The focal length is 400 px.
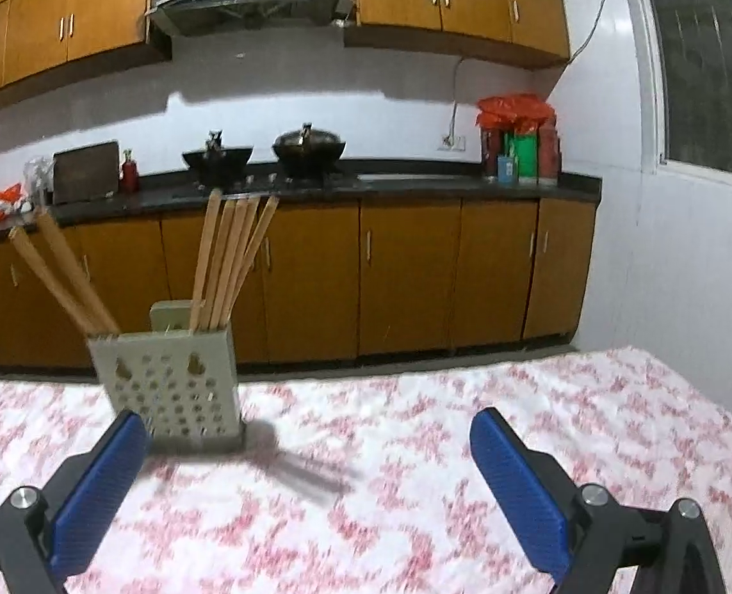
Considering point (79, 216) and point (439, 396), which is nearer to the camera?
point (439, 396)

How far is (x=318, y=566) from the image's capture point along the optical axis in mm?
253

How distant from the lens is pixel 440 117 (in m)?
1.965

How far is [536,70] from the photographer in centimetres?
191.1

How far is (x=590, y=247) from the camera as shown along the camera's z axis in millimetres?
1742

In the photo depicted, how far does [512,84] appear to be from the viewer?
6.450 feet

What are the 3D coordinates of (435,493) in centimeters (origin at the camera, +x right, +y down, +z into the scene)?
(7.1, 18.2, 33.4)

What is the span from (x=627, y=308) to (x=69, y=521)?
195.2 cm

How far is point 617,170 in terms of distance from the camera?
4.912 feet

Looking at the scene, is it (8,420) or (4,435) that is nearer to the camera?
(4,435)

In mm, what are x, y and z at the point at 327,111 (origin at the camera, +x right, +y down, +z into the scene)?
(-172, -949, 1852)

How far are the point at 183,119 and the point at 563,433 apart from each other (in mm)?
2048

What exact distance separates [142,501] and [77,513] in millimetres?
302

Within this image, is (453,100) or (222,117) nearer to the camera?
(222,117)

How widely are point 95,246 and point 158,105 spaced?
2.872 ft

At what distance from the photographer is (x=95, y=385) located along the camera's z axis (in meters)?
1.456

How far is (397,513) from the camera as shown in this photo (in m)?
0.309

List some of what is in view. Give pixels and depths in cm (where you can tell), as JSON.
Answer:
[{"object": "table", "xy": [568, 433], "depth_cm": 41.0}, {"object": "holder", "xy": [167, 393], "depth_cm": 32.4}, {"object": "window", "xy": [727, 49]}]
